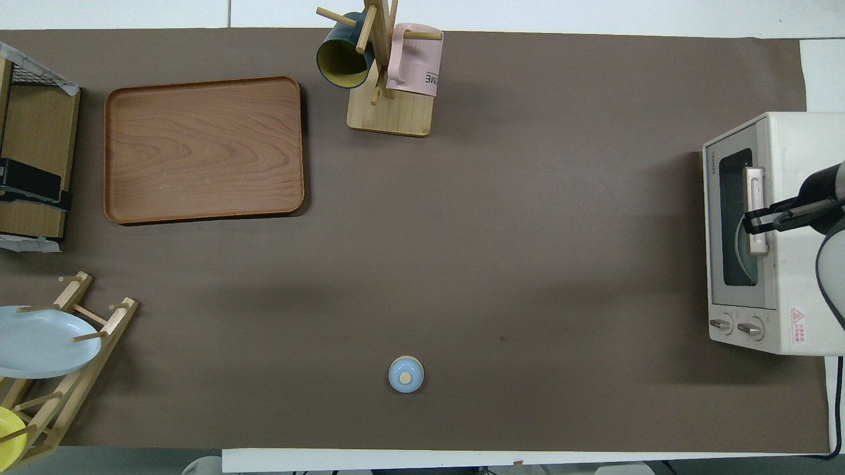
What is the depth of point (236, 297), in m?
0.84
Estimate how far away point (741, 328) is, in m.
0.72
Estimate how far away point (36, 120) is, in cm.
85.3
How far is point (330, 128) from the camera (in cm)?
87.6
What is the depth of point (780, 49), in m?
0.88
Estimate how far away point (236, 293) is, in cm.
84.1
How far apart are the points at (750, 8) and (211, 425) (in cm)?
130.3
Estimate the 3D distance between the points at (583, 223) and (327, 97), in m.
0.55
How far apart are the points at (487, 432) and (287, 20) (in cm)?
87.4
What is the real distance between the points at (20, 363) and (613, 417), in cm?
97.3
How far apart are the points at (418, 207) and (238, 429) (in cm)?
51.8
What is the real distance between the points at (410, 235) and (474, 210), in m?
0.13
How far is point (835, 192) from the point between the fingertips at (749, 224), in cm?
17.3
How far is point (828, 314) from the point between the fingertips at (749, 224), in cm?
19.3
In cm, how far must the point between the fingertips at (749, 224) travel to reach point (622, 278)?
26.4
